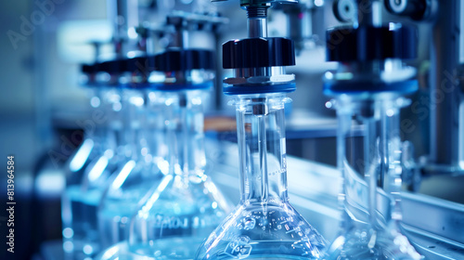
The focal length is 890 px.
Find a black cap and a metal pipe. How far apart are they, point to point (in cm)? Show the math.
Black cap: at (371, 43), depth: about 53.8 cm
Metal pipe: at (257, 22), depth: about 61.0 cm
Difference across the image: about 7.0 cm
Depth difference = 61.0 - 53.8 = 7.2 cm
Distance = sqrt(difference across the image^2 + depth difference^2) = sqrt(7.0^2 + 7.2^2) = 10.0 cm
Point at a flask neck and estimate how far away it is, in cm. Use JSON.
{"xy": [370, 159], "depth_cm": 59.1}
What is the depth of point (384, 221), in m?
0.599
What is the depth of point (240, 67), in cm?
59.1
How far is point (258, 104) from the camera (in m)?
0.626
